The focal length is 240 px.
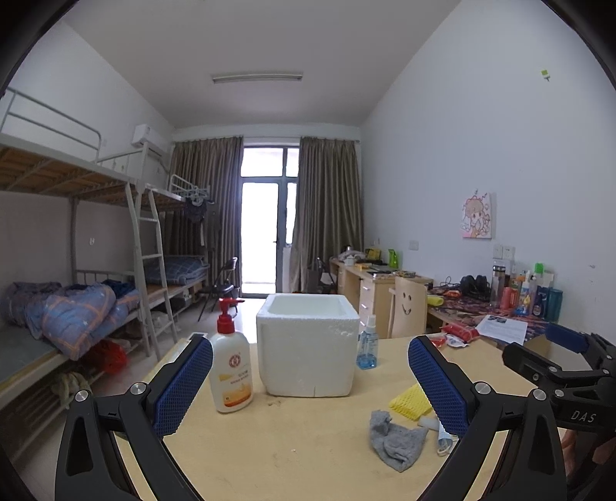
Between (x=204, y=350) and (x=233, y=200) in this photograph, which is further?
(x=233, y=200)

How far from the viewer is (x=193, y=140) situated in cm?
329.4

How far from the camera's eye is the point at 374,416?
0.922 feet

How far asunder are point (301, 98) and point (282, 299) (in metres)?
3.408

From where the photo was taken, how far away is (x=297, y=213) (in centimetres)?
363.1

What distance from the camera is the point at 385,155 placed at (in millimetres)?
2715

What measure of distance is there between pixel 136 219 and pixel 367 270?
82.26 inches

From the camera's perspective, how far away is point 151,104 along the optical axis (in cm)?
231.3

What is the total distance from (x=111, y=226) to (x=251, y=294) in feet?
8.036

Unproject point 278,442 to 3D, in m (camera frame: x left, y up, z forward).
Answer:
(0.045, -0.250, 0.271)

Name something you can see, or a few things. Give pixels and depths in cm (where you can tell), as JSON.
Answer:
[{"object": "blue spray bottle", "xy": [367, 342], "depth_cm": 49.2}, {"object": "lotion pump bottle", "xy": [230, 365], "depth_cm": 32.1}, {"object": "grey cloth", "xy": [396, 435], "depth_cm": 25.6}, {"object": "white foam box", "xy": [308, 342], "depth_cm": 37.3}, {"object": "yellow foam net", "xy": [410, 401]}]

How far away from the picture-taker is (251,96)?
268.8 centimetres

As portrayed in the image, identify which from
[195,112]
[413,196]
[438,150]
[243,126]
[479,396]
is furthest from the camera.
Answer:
[243,126]

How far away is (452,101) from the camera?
1.268m

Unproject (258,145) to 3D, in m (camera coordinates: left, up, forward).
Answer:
(0.861, 2.078, 3.554)

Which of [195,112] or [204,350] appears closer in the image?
[204,350]

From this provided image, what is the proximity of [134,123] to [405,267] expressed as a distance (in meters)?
3.907

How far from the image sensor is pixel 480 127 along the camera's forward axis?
1062mm
